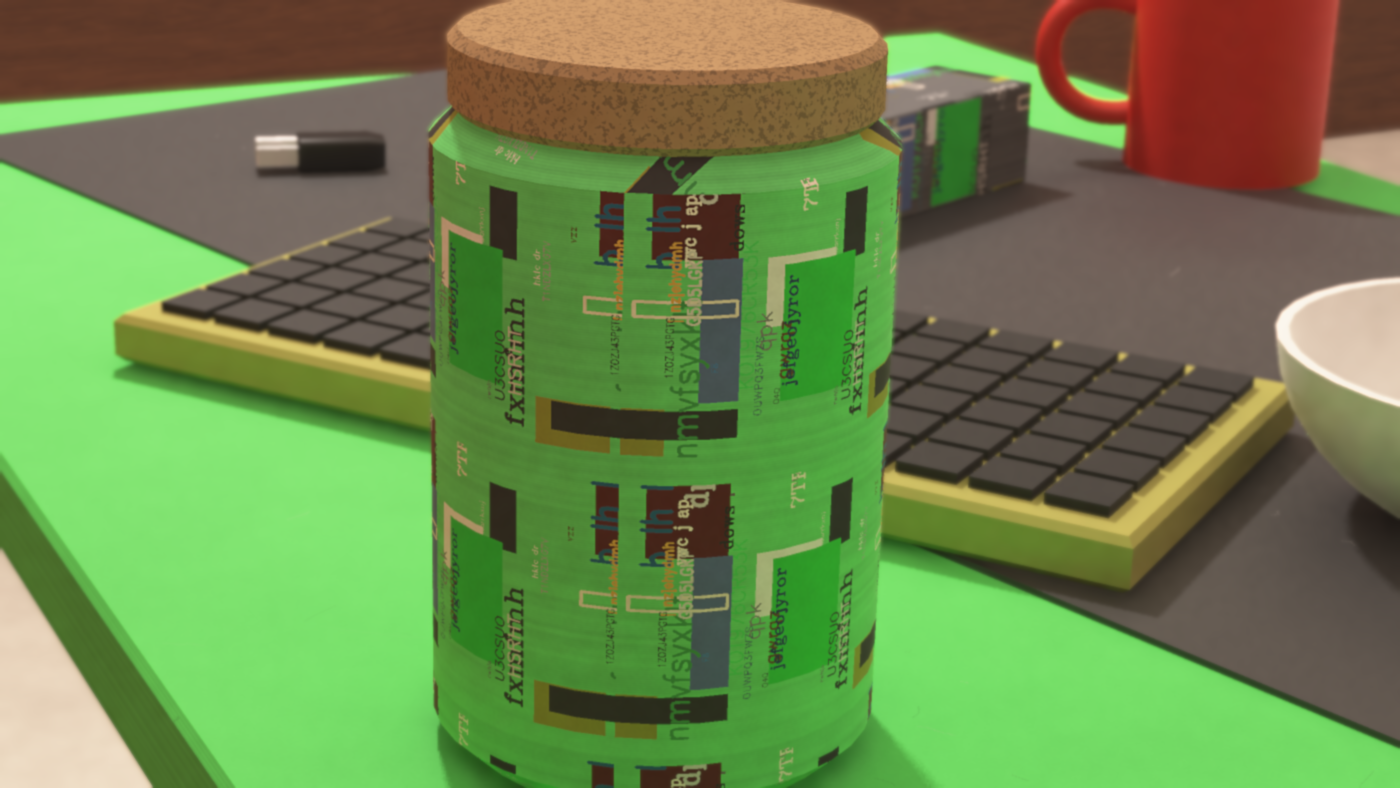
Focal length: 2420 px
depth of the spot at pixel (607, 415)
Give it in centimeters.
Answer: 42.1 cm.
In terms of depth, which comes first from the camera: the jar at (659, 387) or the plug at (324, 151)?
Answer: The jar.
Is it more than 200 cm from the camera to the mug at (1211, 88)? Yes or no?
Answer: No.
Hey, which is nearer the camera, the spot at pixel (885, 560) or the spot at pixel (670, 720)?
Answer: The spot at pixel (670, 720).
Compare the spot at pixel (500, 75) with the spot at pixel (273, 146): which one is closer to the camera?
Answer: The spot at pixel (500, 75).
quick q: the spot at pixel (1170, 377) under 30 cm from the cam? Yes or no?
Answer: No.
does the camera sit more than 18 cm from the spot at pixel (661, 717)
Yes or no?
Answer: Yes.
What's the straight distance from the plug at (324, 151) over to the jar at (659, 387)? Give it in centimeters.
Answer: 49.7 cm.
